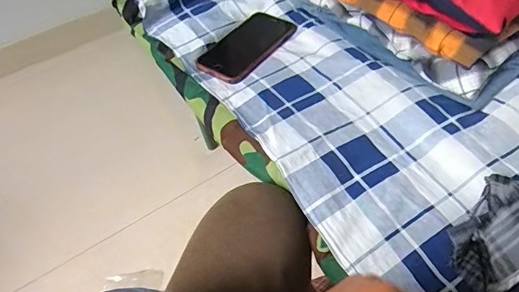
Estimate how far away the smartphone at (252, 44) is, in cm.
62.5
